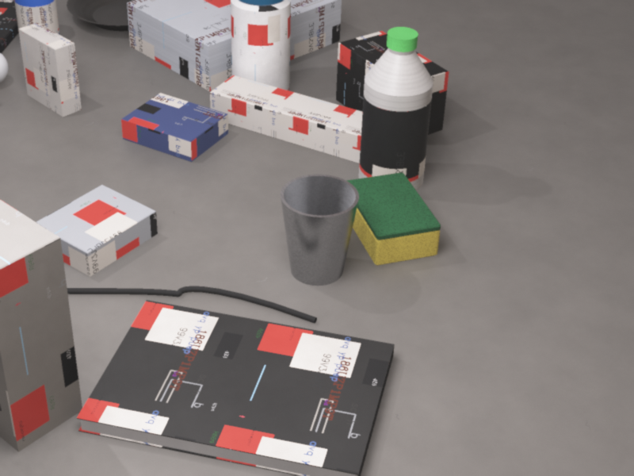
Check whether the width of the box @ column 175, row 127 is under 65 mm.
A) No
B) Yes
A
